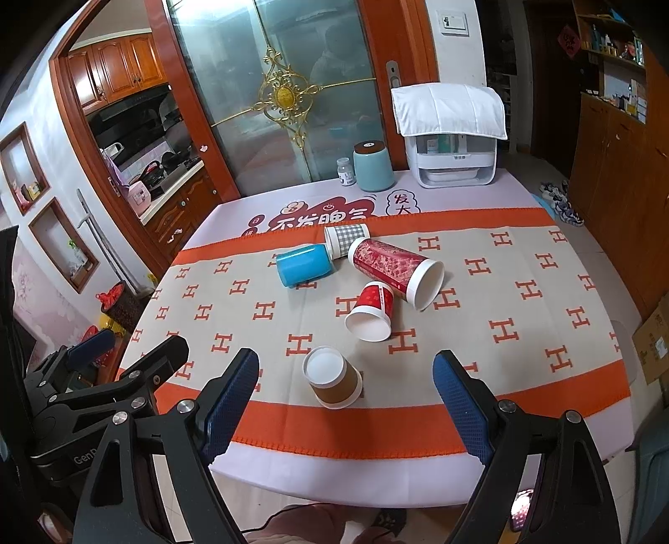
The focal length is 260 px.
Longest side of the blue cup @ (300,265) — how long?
around 4.2in
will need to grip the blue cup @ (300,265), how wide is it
around 2.7in
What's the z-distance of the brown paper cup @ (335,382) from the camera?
around 12.1in
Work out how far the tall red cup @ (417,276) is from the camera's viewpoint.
around 15.2in
